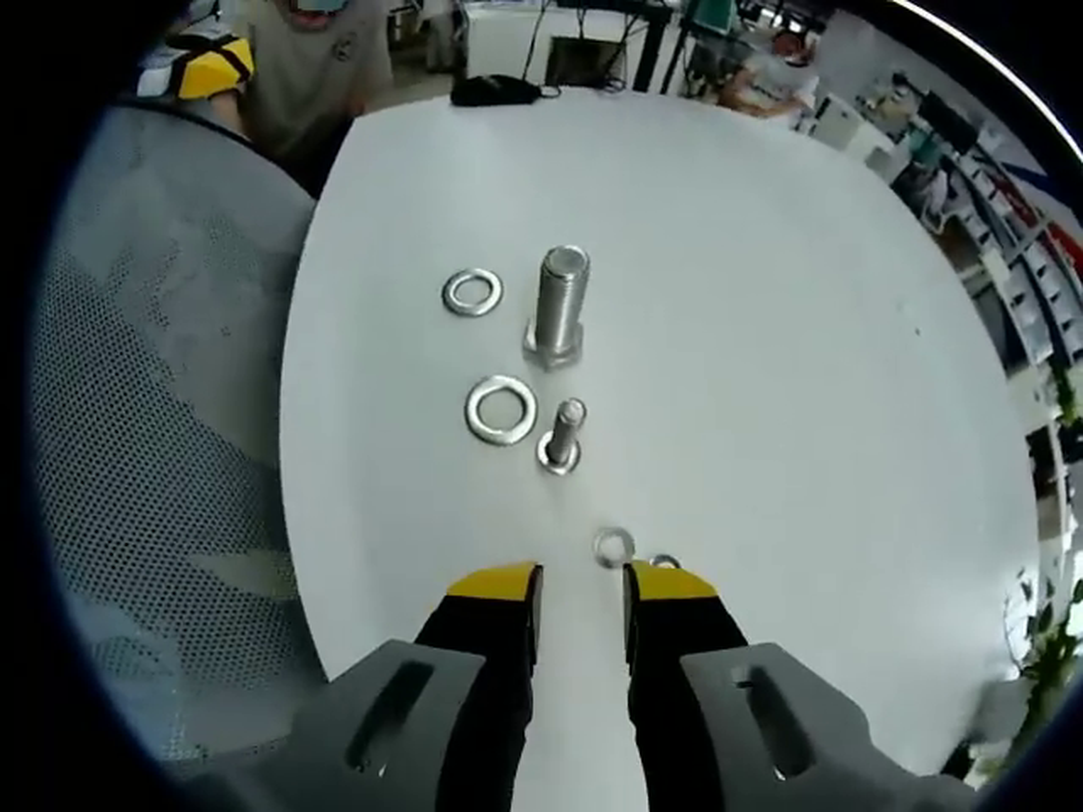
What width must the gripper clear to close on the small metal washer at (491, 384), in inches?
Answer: Somewhere near 1.4 inches.
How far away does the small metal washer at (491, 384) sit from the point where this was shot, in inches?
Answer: That's 7.0 inches.
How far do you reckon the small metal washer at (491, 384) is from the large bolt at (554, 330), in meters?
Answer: Estimated: 0.043 meters.
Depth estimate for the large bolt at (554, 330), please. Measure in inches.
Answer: Approximately 6.3 inches.
